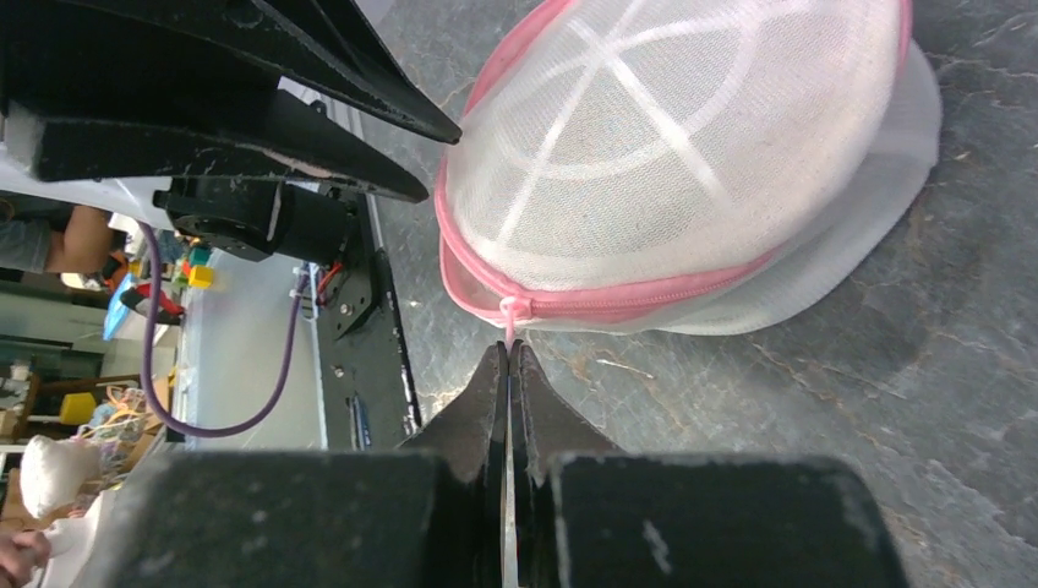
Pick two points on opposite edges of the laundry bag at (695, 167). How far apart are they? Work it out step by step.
True span ≈ 17.4 cm
Endpoints: (441, 167), (930, 167)
Span in pixels = 930 - 441 = 489 px
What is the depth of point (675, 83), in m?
0.15
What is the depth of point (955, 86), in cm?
18.6
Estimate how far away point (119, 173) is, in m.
0.16
